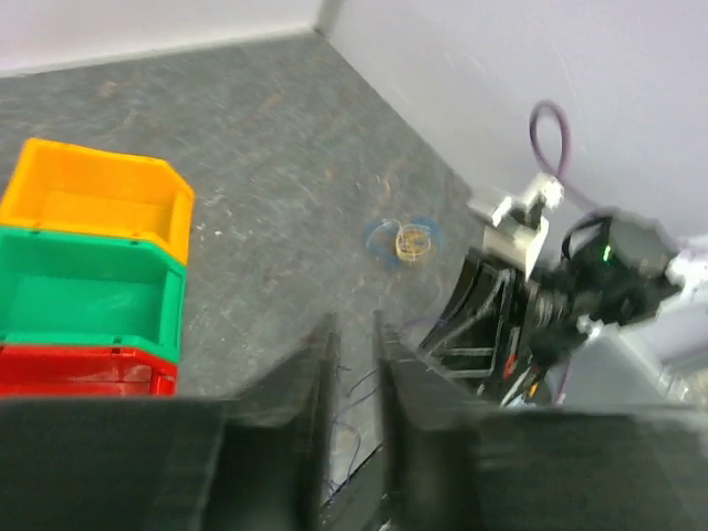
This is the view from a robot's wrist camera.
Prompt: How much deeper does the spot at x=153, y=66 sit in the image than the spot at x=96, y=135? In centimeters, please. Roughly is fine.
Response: 11 cm.

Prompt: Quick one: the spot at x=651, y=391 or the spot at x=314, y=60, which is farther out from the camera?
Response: The spot at x=314, y=60.

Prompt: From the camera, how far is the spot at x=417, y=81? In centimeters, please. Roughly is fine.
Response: 90 cm.

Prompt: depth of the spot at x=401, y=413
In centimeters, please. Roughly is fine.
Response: 7 cm.

